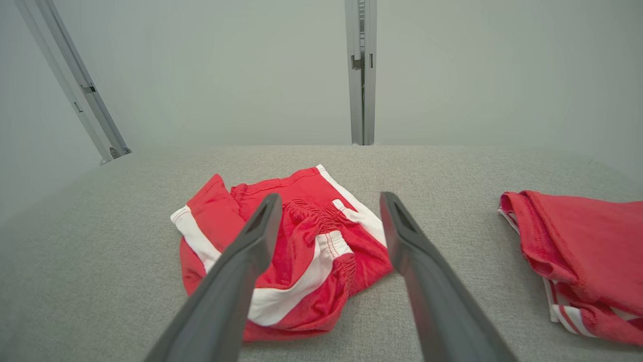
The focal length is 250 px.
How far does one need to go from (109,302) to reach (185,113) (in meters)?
0.790

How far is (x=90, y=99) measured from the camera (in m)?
0.930

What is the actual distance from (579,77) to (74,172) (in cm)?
151.2

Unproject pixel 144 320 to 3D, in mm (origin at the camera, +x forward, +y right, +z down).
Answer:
(232, -170, 135)

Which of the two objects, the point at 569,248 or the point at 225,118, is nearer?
the point at 569,248

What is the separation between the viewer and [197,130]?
924 millimetres

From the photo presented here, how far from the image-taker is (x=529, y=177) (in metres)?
0.352

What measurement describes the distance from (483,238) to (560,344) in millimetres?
105

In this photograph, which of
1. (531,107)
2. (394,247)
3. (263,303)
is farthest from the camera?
(531,107)

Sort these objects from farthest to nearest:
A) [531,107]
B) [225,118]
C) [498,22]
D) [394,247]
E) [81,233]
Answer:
[225,118] > [531,107] > [498,22] > [81,233] > [394,247]

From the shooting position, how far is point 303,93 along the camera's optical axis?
2.490 feet

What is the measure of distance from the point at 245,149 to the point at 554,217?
19.84 inches

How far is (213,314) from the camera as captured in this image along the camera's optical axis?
0.058 m

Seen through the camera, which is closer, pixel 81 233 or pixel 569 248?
pixel 569 248

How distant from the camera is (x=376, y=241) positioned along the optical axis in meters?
0.242

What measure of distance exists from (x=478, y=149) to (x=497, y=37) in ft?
1.078

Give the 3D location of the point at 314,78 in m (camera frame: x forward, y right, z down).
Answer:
(0.728, -0.021, -0.299)

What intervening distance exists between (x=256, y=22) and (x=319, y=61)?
20.1 centimetres

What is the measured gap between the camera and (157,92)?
87.1cm

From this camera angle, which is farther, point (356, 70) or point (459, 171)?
point (356, 70)

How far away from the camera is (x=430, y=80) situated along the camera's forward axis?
0.654m

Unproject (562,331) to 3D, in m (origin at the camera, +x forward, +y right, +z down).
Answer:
(0.184, 0.189, 0.118)

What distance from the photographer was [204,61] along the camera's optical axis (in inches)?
30.43
